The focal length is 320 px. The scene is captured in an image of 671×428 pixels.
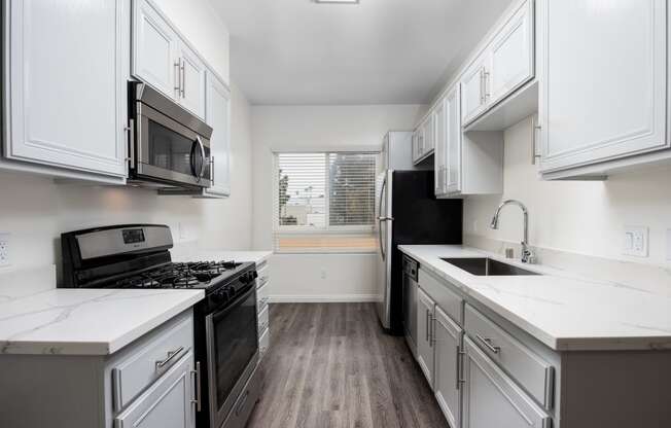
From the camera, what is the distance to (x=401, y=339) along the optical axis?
10.1 ft

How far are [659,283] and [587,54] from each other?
3.04ft

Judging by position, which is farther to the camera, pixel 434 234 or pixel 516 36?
pixel 434 234

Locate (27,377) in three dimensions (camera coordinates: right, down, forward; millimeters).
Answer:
(-800, 424, 820)

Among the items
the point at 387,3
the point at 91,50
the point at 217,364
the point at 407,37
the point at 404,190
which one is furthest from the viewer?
the point at 404,190

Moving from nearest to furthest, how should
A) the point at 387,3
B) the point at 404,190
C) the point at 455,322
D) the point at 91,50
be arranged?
the point at 91,50, the point at 455,322, the point at 387,3, the point at 404,190

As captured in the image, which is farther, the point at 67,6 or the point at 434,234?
the point at 434,234

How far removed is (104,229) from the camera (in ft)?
4.94

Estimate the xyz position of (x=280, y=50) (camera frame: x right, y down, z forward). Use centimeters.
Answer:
(-50, -147, 285)

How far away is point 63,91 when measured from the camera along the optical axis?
3.37 ft

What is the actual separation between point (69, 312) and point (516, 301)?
1.49 metres

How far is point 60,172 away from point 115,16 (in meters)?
0.69

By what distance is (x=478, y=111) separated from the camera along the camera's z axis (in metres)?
2.11

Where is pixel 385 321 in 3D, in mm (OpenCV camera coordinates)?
(504, 1087, 3189)

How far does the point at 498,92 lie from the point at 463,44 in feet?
4.18

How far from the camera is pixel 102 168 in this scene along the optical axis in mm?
1193

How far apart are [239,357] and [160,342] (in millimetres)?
738

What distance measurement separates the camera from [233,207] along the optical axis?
11.5 feet

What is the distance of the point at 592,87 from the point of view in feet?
3.77

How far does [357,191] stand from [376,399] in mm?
2735

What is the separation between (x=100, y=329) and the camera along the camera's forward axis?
85 cm

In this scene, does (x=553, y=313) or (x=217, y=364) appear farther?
(x=217, y=364)

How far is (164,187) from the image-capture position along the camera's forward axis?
73.9 inches
